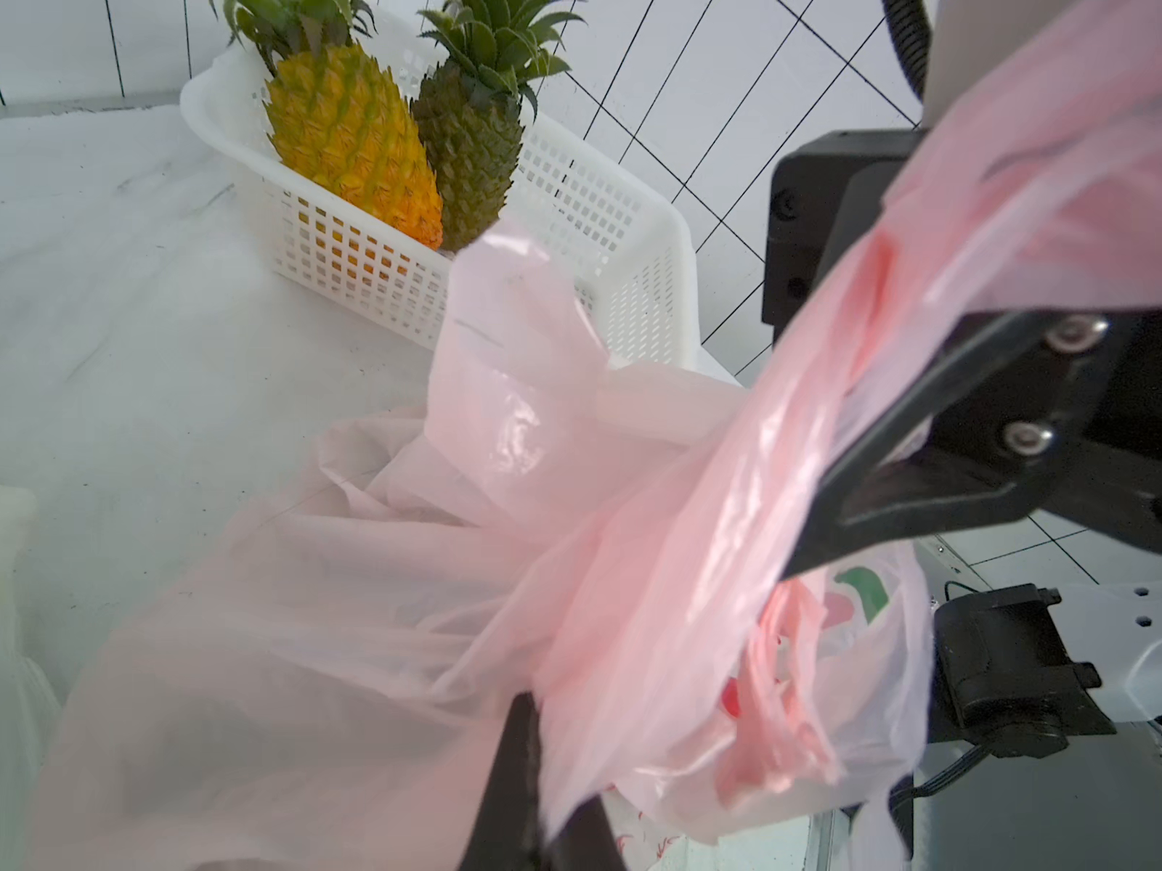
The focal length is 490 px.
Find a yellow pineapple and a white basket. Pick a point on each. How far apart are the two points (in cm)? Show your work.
Yellow pineapple: at (346, 137), depth ≈ 29.2 cm
White basket: at (603, 222), depth ≈ 49.2 cm
Offset across the image ≈ 19.0 cm
Depth offset = 49.2 - 29.2 = 20.0 cm
Total distance = √(offset across the image² + depth offset²) = √(19.0² + 20.0²) = 27.6 cm
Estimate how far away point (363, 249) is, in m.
0.30
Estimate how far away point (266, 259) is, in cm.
34.3
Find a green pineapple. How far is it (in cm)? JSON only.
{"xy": [497, 38], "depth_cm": 32.6}
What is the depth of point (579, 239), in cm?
50.6
